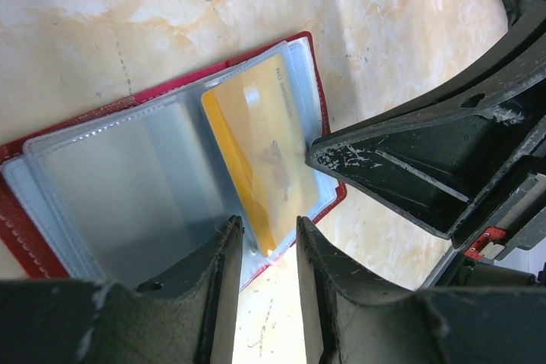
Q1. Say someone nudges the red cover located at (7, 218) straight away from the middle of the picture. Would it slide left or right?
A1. left

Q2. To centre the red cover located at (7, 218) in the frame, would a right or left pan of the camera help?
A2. left

